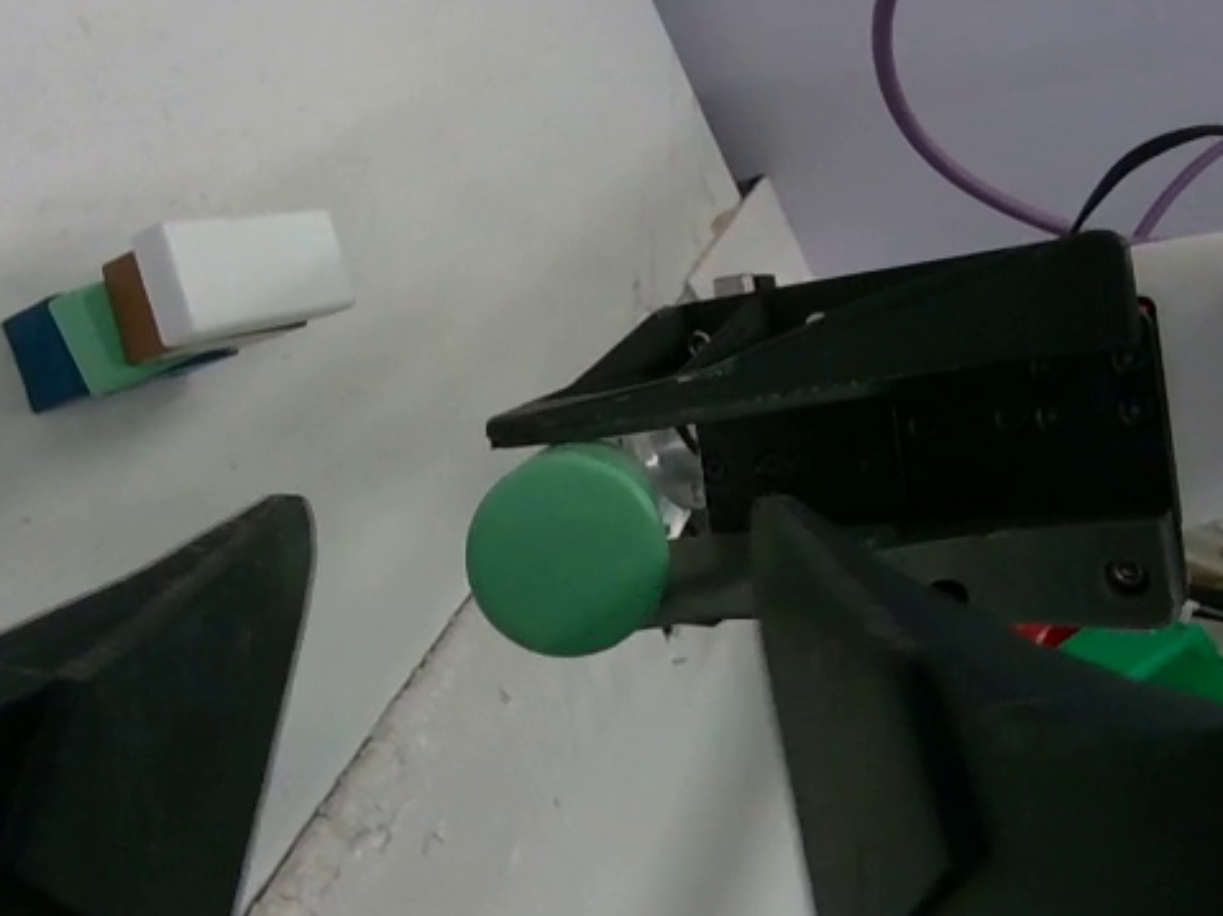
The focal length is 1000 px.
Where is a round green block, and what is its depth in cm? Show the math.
Location: (566, 541)
Opposite edges: (543, 454), (590, 653)
Size in pixels = sqrt((590 - 543)^2 + (653 - 454)^2) = 204 px
Actual size ≈ 3.1 cm
Depth = focal length * actual size / size in pixels = 1000 * 3.1 / 204 = 15.2 cm
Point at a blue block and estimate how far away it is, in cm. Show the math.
Location: (49, 369)
Opposite edges: (25, 310), (60, 403)
Size in pixels = sqrt((60 - 25)^2 + (403 - 310)^2) = 99 px
Actual size ≈ 2.9 cm
Depth = focal length * actual size / size in pixels = 1000 * 2.9 / 99 = 29.3 cm
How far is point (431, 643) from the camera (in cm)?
40.8
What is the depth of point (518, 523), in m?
0.152
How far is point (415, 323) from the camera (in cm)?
44.5
